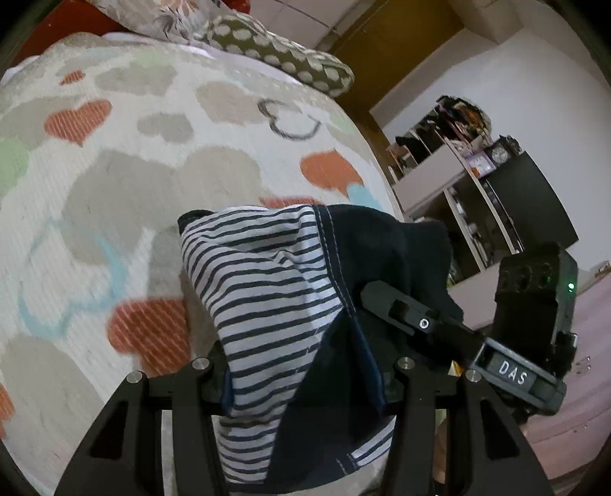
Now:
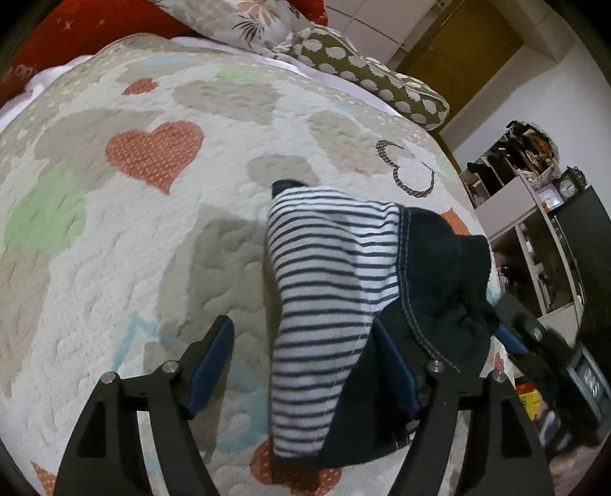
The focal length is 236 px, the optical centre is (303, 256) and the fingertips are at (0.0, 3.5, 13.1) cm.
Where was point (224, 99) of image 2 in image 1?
[132, 80]
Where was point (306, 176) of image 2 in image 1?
[183, 127]
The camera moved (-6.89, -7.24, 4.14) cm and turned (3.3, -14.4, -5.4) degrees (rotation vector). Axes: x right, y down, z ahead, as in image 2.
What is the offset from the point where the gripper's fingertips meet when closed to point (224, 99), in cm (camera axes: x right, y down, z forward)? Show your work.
In image 1: (132, 80)
Lens distortion: too large to triangulate
Depth: about 21.2 cm
Right of the camera: about -9.0 cm
Down from the camera: about -17.9 cm
From the fingertips = (right, down, depth) - fingertips = (-9.0, -17.9, 21.2) - (0.0, 3.5, 13.1) = (-9.0, -21.4, 8.1) cm
Between the fingers? no
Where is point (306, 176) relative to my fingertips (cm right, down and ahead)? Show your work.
In image 1: (183, 127)
Lens distortion: too large to triangulate
Depth: about 20.5 cm
Right of the camera: about 0.3 cm
Down from the camera: about -7.3 cm
From the fingertips = (right, down, depth) - fingertips = (0.3, -7.3, 20.5) - (0.0, 3.5, 13.1) = (0.3, -10.8, 7.4) cm
Between the fingers? no
